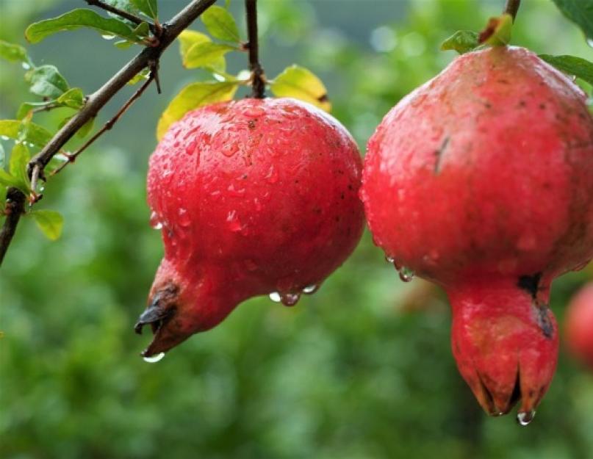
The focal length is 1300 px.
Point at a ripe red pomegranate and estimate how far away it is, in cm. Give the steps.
Pixel: (248, 211)
Edges: (145, 356), (325, 114)
Span in the image = sqrt((325 - 145)^2 + (356 - 114)^2) = 302 px
Physical span ≈ 9.6 cm
Distance from the camera = focal length * physical span / span in the image = 1300 * 9.6 / 302 = 41.3 cm
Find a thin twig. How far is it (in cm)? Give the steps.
Pixel: (106, 125)
Edges: (51, 174), (153, 78)
Span in the image = sqrt((153 - 51)^2 + (174 - 78)^2) = 140 px
Physical span ≈ 4.6 cm
Distance from the camera = focal length * physical span / span in the image = 1300 * 4.6 / 140 = 42.7 cm
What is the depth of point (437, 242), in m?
0.36
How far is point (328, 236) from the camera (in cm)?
41.1
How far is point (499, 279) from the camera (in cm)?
37.0
